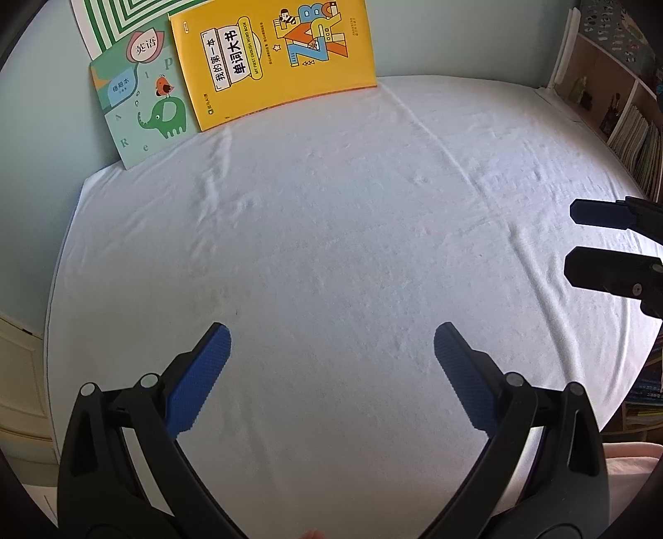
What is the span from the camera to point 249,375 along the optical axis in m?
0.18

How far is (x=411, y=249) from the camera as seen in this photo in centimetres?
21.3

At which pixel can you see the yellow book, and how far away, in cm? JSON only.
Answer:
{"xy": [273, 57], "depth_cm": 28.1}

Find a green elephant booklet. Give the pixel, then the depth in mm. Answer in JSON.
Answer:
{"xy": [140, 108], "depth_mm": 269}

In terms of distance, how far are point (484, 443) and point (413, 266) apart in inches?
6.47

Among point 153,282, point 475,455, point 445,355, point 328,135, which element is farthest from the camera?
point 328,135

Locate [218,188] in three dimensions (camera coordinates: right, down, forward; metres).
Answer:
(-0.135, -0.091, 0.269)

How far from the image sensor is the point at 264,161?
0.28 metres

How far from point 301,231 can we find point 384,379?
145mm

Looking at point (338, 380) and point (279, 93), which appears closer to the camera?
point (338, 380)

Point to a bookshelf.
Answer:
(622, 103)

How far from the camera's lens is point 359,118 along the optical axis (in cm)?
30.6

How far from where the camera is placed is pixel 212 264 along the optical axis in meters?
0.22

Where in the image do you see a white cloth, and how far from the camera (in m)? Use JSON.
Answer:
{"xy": [331, 248], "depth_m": 0.220}

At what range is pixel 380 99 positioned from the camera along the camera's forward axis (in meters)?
0.33

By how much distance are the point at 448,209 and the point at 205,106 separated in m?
0.39

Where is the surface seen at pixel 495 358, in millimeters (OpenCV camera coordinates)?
(132, 76, 165)

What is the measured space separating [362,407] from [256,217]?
19.7 cm

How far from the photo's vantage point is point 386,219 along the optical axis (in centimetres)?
22.8

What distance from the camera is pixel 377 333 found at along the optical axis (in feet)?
0.61

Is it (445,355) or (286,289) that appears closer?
(445,355)

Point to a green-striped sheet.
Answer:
(111, 20)
